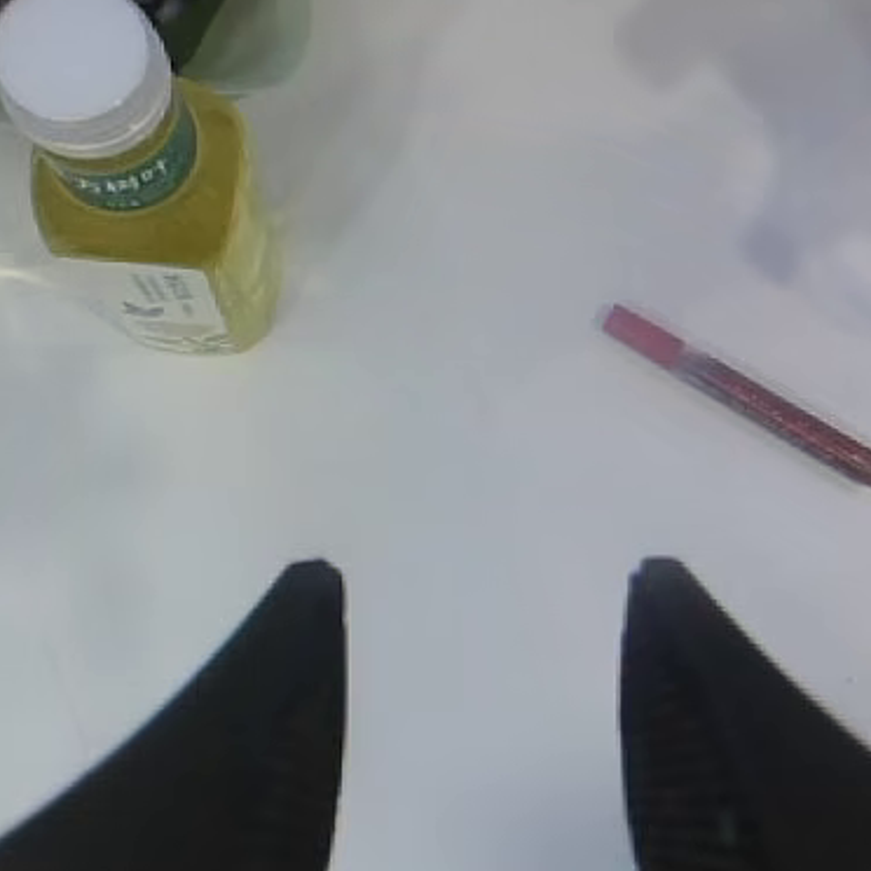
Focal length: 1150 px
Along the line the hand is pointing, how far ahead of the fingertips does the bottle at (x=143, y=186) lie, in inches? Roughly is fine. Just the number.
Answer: 8
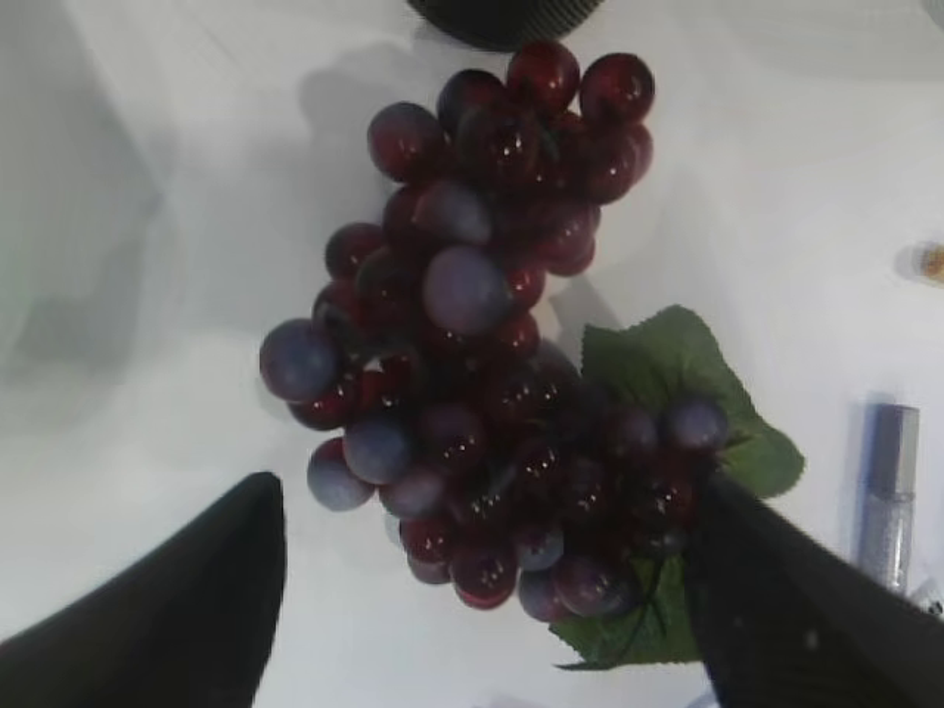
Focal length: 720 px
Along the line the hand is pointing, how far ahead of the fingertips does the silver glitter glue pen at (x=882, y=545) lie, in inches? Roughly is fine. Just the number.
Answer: 4
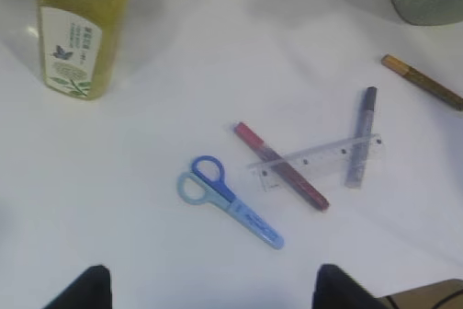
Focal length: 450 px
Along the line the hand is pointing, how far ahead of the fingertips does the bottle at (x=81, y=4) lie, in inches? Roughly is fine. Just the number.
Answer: 9
